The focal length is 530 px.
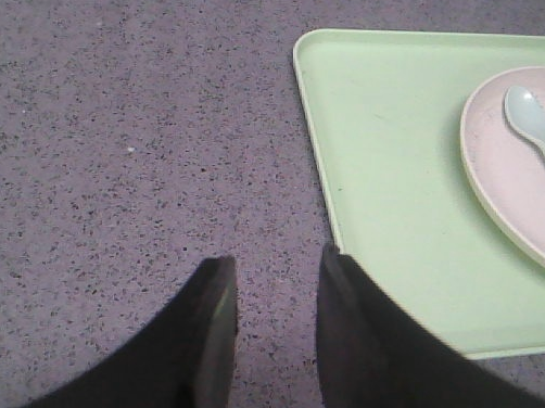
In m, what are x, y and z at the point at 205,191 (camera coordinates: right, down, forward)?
(-0.042, -0.008, 0.333)

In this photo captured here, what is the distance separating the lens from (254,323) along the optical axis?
0.29 meters

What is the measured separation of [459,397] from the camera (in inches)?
2.63

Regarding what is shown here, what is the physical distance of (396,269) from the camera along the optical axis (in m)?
0.32

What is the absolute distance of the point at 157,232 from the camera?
313 millimetres

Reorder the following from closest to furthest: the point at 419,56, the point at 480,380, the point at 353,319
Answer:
the point at 480,380 < the point at 353,319 < the point at 419,56

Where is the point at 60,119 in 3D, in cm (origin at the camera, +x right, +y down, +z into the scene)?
(-13.8, -5.5, 34.6)

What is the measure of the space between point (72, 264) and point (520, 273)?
26.5 cm

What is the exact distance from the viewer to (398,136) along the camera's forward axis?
0.38 metres

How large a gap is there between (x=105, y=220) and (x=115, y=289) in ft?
0.14

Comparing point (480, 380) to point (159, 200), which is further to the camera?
point (159, 200)

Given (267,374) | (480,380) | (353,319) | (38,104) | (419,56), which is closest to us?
(480,380)

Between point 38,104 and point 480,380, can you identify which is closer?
point 480,380

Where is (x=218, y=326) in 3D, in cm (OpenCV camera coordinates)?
(-0.9, 2.1, 9.6)

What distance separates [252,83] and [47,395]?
0.35 meters

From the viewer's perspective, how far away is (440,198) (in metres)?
0.36

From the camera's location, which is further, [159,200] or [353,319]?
[159,200]

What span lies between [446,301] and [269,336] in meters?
0.11

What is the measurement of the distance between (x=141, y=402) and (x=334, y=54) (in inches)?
15.35

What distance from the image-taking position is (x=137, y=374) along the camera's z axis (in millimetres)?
72

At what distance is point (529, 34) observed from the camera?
19.05 inches

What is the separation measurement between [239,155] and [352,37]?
154mm

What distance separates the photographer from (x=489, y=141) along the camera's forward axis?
386 millimetres
